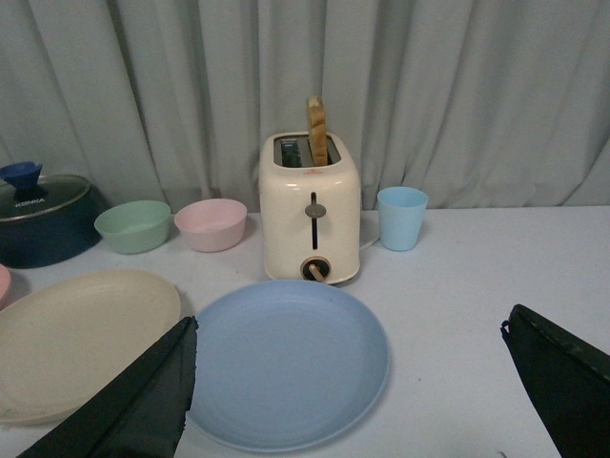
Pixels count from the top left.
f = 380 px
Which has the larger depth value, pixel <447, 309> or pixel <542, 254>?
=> pixel <542, 254>
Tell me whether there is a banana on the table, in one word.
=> No
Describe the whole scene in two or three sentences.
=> A white table holds a cream toaster with a slice of bread sticking out of it, with a blue plate in front and a cream plate to the left. Green and pink bowls, a dark blue lidded pot and a light blue cup stand toward the back, before a pale grey curtain. Two dark gripper fingers reach in from the lower left and right.
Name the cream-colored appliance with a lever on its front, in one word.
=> Toaster
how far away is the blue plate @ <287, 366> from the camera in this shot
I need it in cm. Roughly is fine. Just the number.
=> 40
